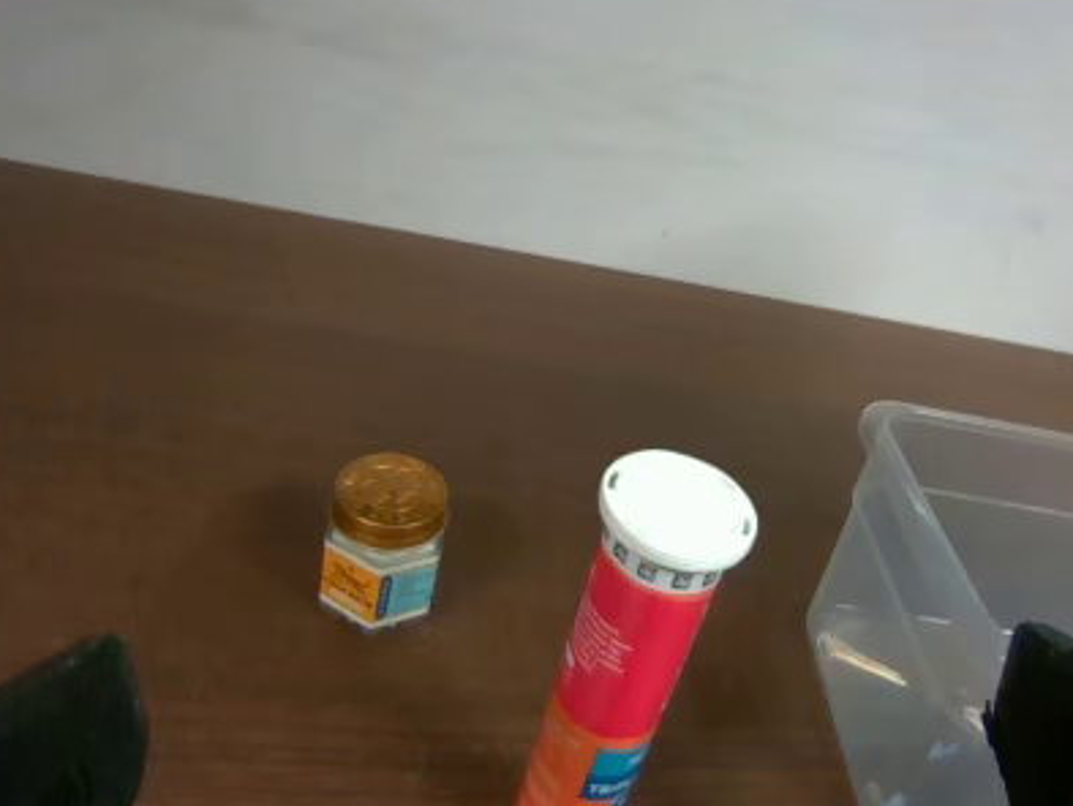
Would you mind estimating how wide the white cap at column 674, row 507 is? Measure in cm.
About 3.3 centimetres.

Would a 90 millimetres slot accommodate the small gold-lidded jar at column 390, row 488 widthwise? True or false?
True.

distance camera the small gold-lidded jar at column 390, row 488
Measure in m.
About 0.300 metres.

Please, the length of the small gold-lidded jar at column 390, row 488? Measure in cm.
About 6.1 centimetres.

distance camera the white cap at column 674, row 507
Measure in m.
About 0.181 metres.

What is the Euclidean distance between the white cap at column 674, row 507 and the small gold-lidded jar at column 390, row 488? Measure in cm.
About 14.5 centimetres.

